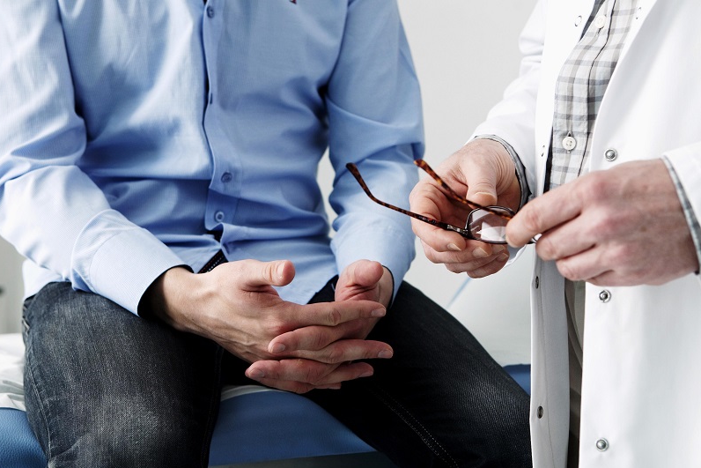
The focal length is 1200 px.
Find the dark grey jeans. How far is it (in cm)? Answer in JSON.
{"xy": [167, 417], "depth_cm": 99.0}
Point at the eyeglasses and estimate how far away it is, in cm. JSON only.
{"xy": [475, 222], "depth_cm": 96.4}
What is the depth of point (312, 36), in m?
1.259
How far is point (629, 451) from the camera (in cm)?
91.7
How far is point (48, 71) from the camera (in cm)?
113.9
